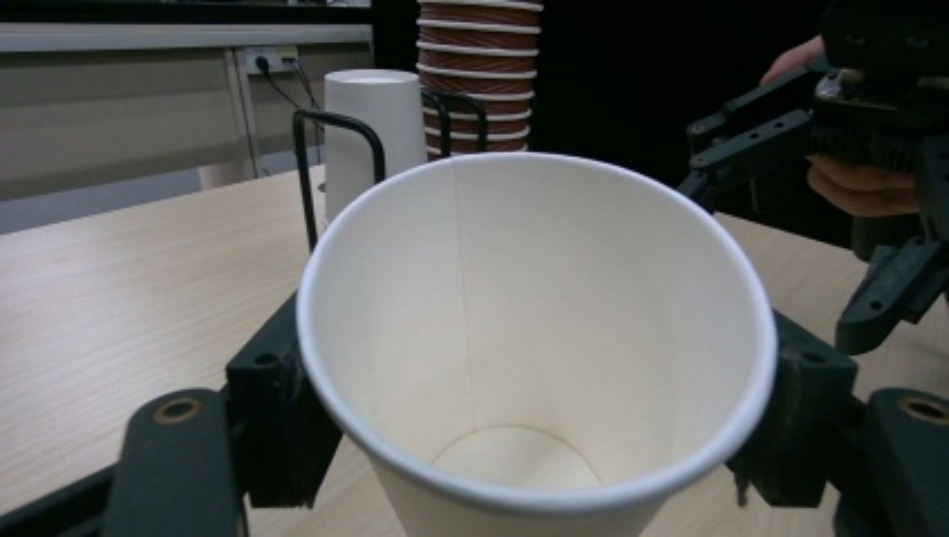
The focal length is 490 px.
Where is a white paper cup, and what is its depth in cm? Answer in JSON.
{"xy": [538, 341], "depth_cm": 13.0}
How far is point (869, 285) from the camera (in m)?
0.15
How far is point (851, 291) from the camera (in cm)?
36.2
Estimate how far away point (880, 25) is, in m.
0.17
